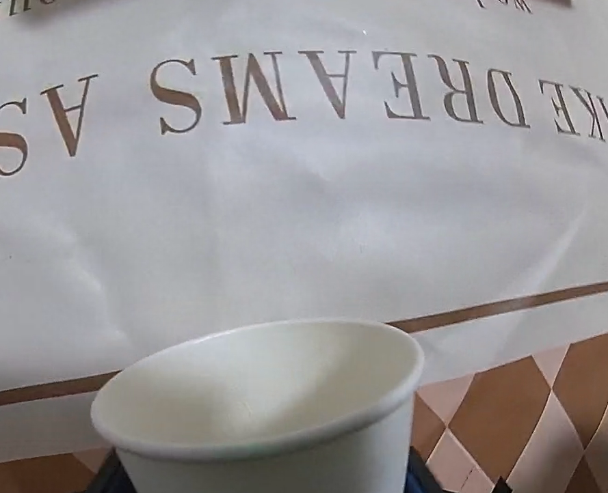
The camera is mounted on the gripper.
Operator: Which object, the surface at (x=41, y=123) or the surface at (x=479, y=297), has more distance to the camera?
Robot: The farther one is the surface at (x=479, y=297).
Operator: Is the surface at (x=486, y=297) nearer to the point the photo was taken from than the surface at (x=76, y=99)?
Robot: No
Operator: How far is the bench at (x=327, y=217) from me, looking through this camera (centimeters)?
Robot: It's 16.2 centimeters away.
